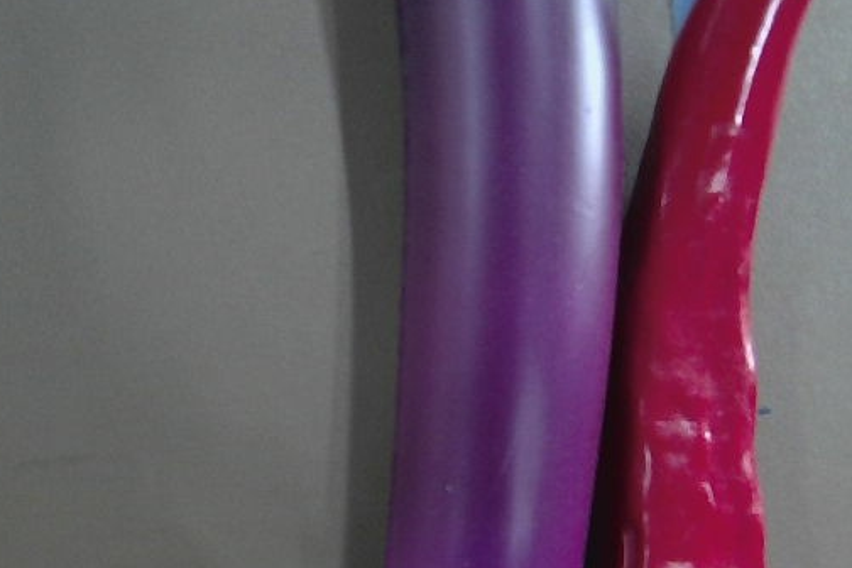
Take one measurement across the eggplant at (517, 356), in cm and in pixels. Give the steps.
Physical span ≈ 3.9 cm
Edge pixels: (400, 349), (607, 363)
Span in pixels = √((607 − 400)² + (363 − 349)²) = 207 px
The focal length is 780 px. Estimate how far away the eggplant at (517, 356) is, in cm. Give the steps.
Depth = focal length × physical span ÷ span in pixels = 780 × 3.9 ÷ 207 = 14.7 cm
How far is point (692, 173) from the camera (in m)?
0.15
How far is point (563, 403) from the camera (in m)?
0.14
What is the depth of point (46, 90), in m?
0.17
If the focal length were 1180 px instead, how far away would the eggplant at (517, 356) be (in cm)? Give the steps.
Depth = focal length × physical span ÷ span in pixels = 1180 × 3.9 ÷ 207 = 22.2 cm
